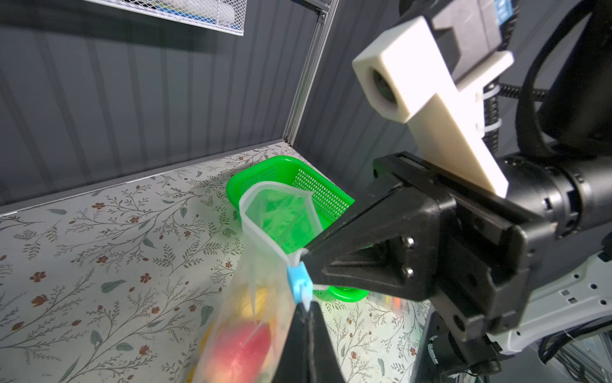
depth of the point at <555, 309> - 0.32 meters
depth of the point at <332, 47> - 0.72 meters
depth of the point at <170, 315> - 0.36 meters
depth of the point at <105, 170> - 0.50 meters
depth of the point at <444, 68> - 0.08 meters
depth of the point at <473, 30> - 0.08 meters
